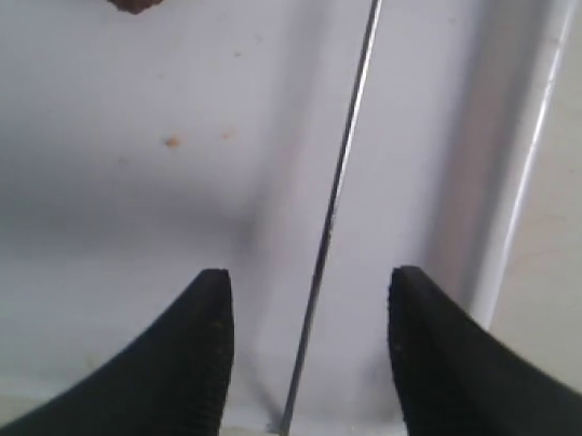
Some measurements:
Prompt: Seen from my wrist camera, is the tray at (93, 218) above or below my line, and how far?
Response: up by 0.9 cm

Prompt: Along the line the hand is pointing, how far ahead of the fingertips does the tray lie?
Response: 2.8 cm

Prompt: Current distance from fingertips to the thin metal skewer?
Response: 3.3 cm

Prompt: How much lateral travel brings the tool tip in line with the tray?
Response: left by 5.8 cm

